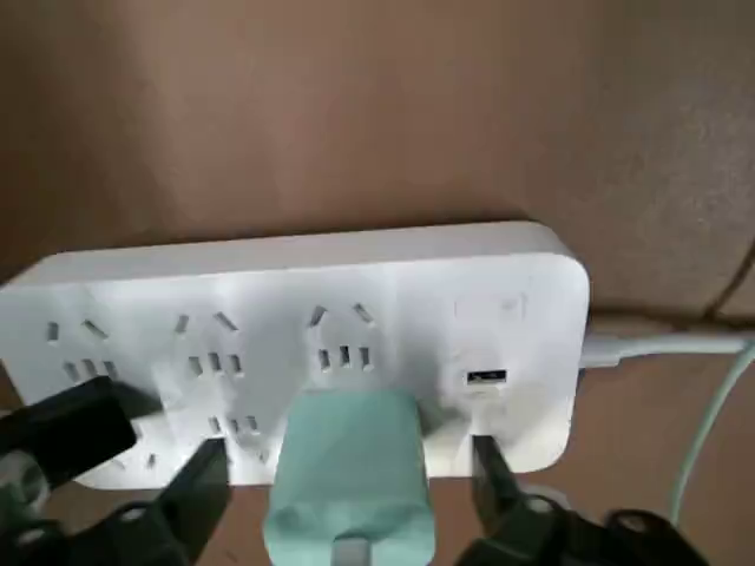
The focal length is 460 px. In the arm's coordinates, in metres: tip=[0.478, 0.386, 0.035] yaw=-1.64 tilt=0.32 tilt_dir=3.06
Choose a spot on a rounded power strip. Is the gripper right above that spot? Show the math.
Rounded power strip: at (294, 341)
Spot straight below the gripper: (358, 390)
Offset right in the image ~ -0.017 m
Offset up in the image ~ 0.041 m
Image right, in the arm's axes = (cos(yaw), sin(yaw)) = (cos(-1.64), sin(-1.64)) = (-0.069, -0.998)
Image up, in the arm's axes = (-sin(yaw), cos(yaw)) = (0.998, -0.069)
Move = offset right * image right + offset up * image up = -0.017 * (-0.069, -0.998) + 0.041 * (0.998, -0.069) = (0.042, 0.014) m
Goal = tip + move = (0.478, 0.386) + (0.042, 0.014) = (0.520, 0.400) m
Distance to move = sqrt(0.042**2 + 0.014**2) = 0.044 m
Lined up (within 0.02 m)? 0.044 >= 0.02, so no
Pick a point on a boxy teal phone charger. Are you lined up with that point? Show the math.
Boxy teal phone charger: at (347, 476)
Spot straight below the gripper: (358, 390)
Offset right in the image ~ 0.001 m
Offset up in the image ~ 0.021 m, after correcting for the viewing angle (in raw pixels, the point is below the landing spot)
Image right, in the arm's axes = (cos(yaw), sin(yaw)) = (cos(-1.64), sin(-1.64)) = (-0.069, -0.998)
Image up, in the arm's axes = (-sin(yaw), cos(yaw)) = (0.998, -0.069)
Move = offset right * image right + offset up * image up = 0.001 * (-0.069, -0.998) + 0.021 * (0.998, -0.069) = (0.021, -0.002) m
Goal = tip + move = (0.478, 0.386) + (0.021, -0.002) = (0.499, 0.384) m
Distance to move = sqrt(0.021**2 + (-0.002)**2) = 0.021 m
Lined up (within 0.02 m)? 0.021 >= 0.02, so no
